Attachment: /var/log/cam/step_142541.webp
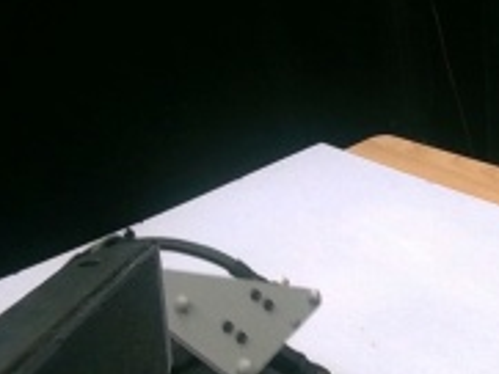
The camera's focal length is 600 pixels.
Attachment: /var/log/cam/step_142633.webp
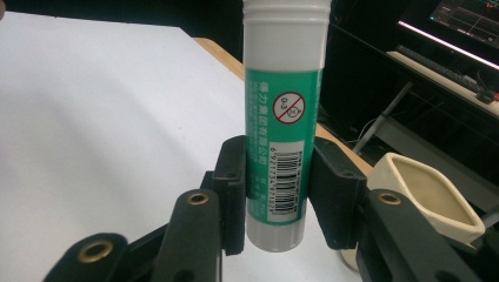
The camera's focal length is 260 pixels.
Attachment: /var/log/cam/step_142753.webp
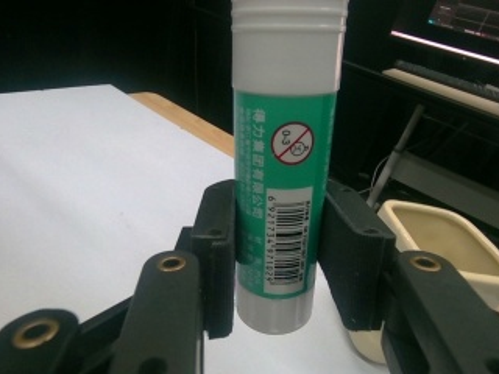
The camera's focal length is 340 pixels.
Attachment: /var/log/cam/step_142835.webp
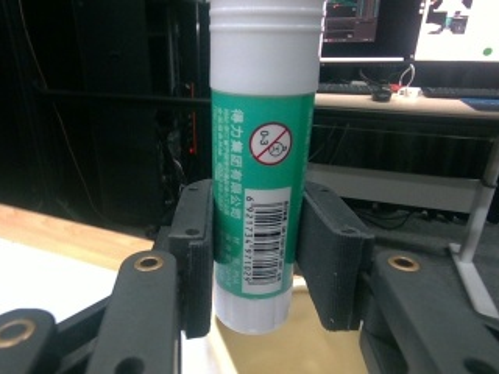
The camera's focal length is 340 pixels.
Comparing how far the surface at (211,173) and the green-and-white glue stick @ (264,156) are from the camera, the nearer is the green-and-white glue stick @ (264,156).
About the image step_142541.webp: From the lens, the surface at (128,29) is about 121 cm away.
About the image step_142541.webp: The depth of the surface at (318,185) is 66 cm.
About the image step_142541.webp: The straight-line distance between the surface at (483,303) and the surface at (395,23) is 111 cm.
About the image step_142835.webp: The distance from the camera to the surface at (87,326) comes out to 6 cm.
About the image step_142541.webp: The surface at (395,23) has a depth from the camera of 141 cm.
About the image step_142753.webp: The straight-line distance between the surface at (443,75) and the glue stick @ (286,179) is 149 cm.
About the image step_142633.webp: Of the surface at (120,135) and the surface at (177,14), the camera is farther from the surface at (177,14).
